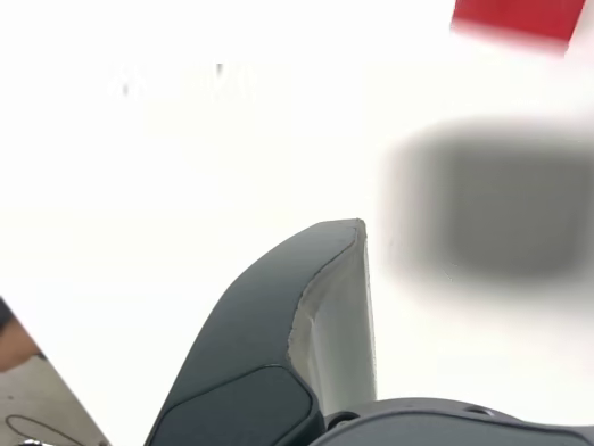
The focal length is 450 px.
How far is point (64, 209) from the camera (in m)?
0.289
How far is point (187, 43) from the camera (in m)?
0.212
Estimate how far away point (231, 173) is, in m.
0.246
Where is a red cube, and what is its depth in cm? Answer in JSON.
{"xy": [547, 14], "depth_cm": 14.2}
